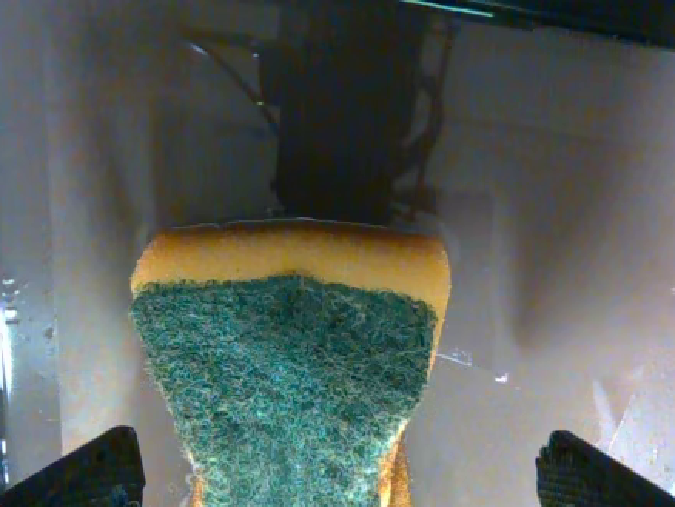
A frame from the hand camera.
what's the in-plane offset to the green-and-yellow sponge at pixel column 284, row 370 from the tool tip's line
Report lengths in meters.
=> Left by 0.008 m, up by 0.023 m
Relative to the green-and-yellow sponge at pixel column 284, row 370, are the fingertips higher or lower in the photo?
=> Lower
